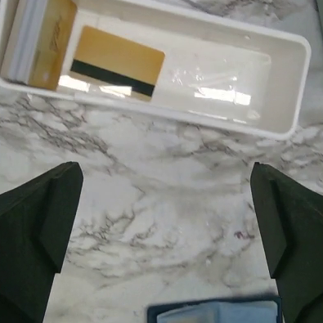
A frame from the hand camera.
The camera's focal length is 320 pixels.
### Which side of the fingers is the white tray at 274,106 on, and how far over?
4.2 in right.

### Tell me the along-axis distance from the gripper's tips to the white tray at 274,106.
6.0 in.

